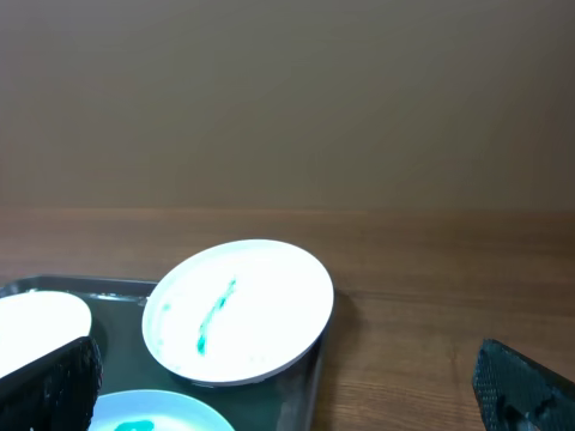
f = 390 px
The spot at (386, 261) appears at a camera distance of 47.5 cm.
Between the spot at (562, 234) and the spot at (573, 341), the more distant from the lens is the spot at (562, 234).
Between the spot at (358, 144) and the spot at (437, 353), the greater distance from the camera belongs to the spot at (358, 144).
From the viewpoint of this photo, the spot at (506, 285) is 41.6 cm away.
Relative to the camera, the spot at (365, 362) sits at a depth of 33.4 cm.
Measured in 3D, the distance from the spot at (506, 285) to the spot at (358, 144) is 27.0 cm.
